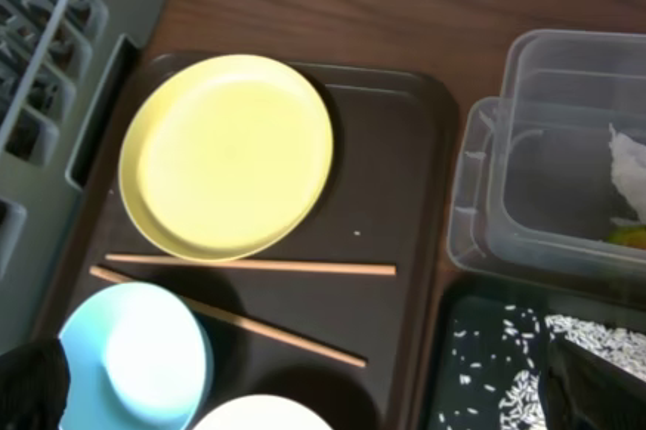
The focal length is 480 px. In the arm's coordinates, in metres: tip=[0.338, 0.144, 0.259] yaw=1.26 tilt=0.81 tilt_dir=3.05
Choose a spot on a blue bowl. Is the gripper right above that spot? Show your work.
Blue bowl: at (132, 331)
Where the gripper would land: (380, 381)
Offset right in the picture ≈ -0.189 m
Offset up in the picture ≈ 0.035 m
Picture right, in the arm's axes = (cos(yaw), sin(yaw)) = (cos(1.26), sin(1.26)) = (0.306, 0.952)
Picture up, in the arm's axes = (-sin(yaw), cos(yaw)) = (-0.952, 0.306)
Move = offset right * picture right + offset up * picture up = -0.189 * (0.306, 0.952) + 0.035 * (-0.952, 0.306) = (-0.091, -0.169) m
Goal = tip + move = (0.338, 0.144) + (-0.091, -0.169) = (0.247, -0.025) m
Length of the move = sqrt((-0.091)^2 + (-0.169)^2) = 0.192 m
Lined up (within 0.02 m)? 0.192 >= 0.02, so no
